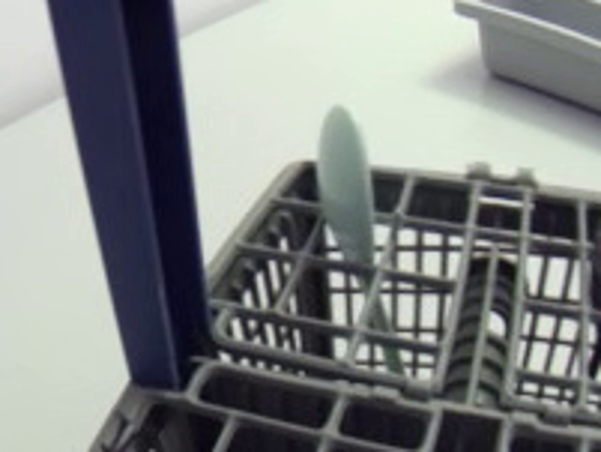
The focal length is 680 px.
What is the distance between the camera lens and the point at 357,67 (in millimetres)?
520

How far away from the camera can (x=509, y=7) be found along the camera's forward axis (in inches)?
19.62

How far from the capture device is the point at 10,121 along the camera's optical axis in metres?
0.535

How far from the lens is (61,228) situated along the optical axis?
1.256 feet

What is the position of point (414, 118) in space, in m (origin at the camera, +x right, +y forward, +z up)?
(0.078, 0.446, 0.071)

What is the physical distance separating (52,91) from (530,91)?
391mm

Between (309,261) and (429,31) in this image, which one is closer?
(309,261)

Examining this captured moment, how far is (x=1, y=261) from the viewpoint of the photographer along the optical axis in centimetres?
36.3

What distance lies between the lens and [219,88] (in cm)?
51.6

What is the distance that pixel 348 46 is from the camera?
554mm

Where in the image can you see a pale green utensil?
[345,187]

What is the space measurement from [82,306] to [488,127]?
0.278 m

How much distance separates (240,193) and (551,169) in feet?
0.616

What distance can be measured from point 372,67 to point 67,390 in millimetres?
348

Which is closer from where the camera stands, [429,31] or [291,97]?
[291,97]

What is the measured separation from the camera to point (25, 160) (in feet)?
1.507

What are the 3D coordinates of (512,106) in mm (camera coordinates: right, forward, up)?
(150, 452, 83)
